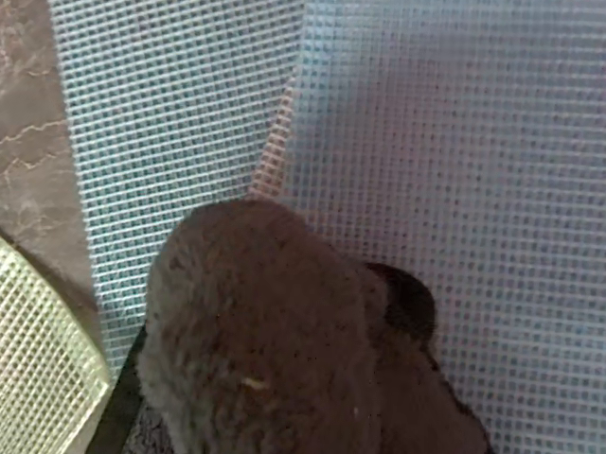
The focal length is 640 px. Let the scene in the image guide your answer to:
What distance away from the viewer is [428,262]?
185 mm

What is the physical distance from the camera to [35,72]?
21.3cm

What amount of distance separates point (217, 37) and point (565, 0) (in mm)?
102

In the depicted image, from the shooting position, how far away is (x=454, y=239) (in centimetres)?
18.4

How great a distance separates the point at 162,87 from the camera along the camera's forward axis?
204 millimetres

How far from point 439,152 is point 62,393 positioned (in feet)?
0.453

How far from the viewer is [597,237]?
0.580ft

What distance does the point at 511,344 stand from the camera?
7.09 inches

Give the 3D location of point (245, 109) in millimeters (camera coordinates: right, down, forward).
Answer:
(-18, -33, 199)

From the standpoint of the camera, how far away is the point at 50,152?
0.211 meters

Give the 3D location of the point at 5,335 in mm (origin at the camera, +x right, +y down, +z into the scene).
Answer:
(-98, 34, 209)

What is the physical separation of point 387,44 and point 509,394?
0.101 meters

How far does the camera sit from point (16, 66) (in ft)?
0.704

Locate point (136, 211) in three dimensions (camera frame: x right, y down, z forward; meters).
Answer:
(-0.053, -0.004, 0.204)

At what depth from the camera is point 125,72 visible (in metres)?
0.207
